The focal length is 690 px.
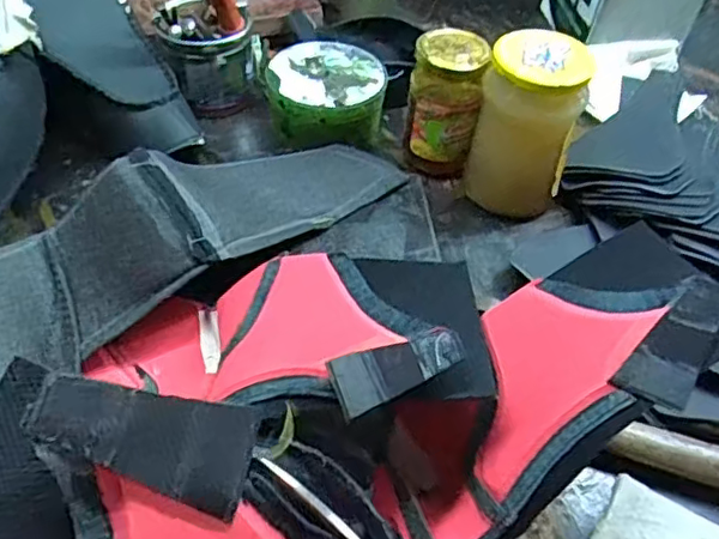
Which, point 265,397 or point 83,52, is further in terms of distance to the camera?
point 83,52

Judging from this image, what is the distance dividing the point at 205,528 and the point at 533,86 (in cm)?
37.7

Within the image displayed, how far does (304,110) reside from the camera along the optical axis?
0.573 meters

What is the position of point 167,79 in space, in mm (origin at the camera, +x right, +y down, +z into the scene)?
(-162, -160, 583)

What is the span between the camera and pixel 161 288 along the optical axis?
0.429 metres

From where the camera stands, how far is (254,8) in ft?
2.278

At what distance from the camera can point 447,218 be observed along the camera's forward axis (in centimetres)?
57.2

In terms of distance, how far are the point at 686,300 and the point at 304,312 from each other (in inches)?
7.54

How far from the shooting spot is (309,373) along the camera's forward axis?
1.170ft

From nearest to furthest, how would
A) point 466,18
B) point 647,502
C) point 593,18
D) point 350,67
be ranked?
point 647,502, point 350,67, point 593,18, point 466,18

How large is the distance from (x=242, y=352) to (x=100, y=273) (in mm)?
126

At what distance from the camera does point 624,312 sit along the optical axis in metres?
0.348

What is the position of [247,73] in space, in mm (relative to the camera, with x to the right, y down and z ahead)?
(-103, -179, 635)

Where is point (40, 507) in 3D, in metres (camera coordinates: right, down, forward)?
(-0.090, 0.067, 0.196)

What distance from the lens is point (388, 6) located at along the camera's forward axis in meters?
0.807

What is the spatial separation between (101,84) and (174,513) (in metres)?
0.438

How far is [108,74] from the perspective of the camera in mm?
563

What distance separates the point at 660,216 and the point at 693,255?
4.0 centimetres

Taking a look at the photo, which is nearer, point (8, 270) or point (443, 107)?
point (8, 270)

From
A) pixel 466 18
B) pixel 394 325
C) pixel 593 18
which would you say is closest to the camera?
pixel 394 325

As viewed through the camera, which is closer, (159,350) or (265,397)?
(265,397)

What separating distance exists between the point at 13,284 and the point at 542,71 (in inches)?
14.77

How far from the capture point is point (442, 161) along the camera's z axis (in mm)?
579
